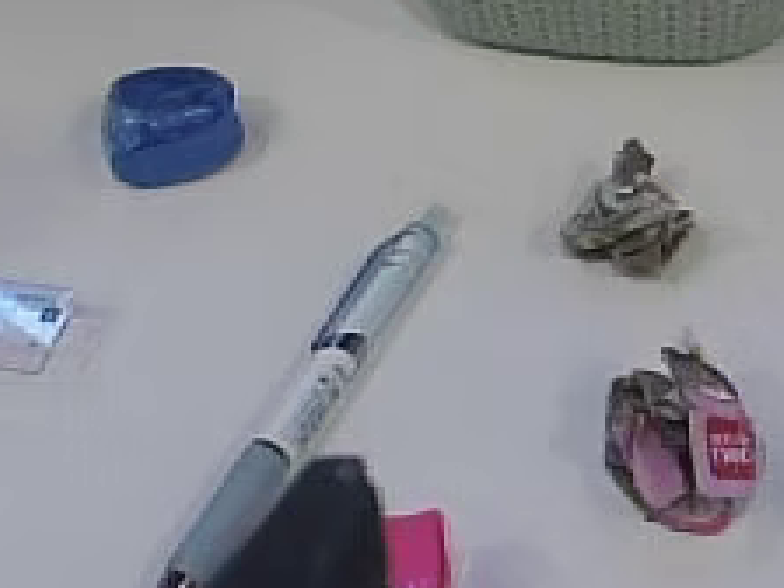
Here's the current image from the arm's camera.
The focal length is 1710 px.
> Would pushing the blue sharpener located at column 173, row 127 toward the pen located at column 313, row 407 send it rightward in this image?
yes
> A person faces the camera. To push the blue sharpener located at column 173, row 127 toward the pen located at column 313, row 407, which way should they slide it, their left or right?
left
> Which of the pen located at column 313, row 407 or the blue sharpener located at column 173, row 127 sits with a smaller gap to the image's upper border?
the blue sharpener
